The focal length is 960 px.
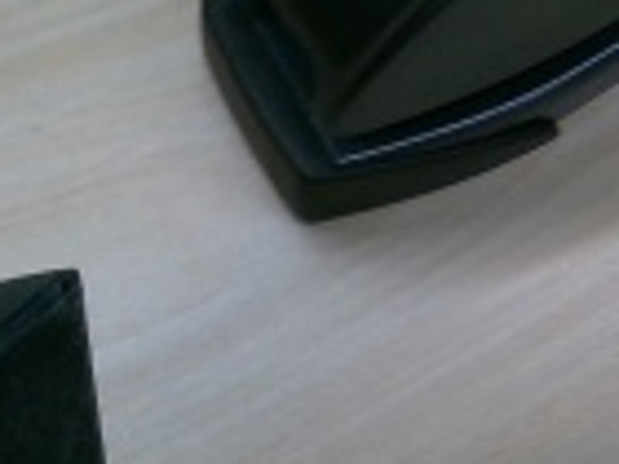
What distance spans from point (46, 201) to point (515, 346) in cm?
8.6

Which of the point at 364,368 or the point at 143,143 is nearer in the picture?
the point at 364,368

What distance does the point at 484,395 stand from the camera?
159 mm

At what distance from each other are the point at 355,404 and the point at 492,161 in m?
0.051

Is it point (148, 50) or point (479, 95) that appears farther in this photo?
point (148, 50)

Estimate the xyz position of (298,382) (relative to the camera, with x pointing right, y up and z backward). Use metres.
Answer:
(-0.001, -0.025, -0.162)

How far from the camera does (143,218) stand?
177 millimetres

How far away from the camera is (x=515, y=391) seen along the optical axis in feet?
0.521

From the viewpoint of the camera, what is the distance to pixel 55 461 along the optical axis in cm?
8.7

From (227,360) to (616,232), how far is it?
2.87 inches

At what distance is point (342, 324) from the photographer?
0.166 m

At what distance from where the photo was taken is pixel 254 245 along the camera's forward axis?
0.570 feet

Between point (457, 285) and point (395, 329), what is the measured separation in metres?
0.014

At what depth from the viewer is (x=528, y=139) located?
6.77 inches

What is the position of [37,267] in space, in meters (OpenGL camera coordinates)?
(-0.045, -0.006, -0.175)

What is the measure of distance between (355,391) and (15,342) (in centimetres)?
8.5

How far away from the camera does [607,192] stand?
0.173m

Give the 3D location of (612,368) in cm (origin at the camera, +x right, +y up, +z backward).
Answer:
(5.2, -2.4, -15.9)

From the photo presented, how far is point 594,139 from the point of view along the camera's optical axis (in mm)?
178

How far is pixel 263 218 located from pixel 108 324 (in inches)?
1.25
